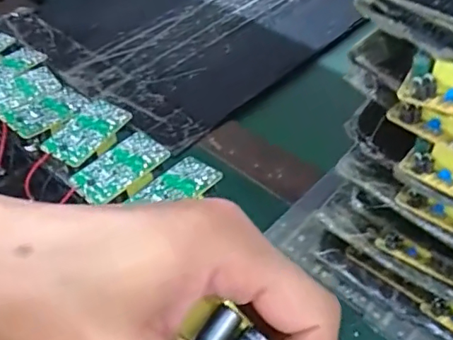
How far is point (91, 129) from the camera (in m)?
0.385
